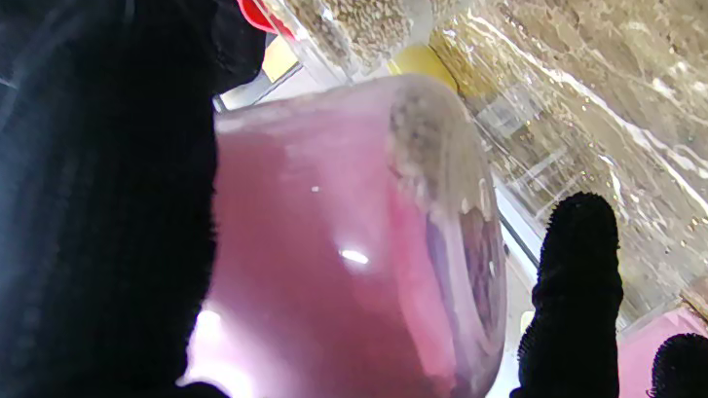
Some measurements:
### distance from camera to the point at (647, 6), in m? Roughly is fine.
0.14 metres

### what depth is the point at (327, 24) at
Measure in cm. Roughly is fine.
15 centimetres

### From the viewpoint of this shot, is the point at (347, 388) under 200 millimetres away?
yep

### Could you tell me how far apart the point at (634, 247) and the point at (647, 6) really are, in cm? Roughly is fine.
18 centimetres

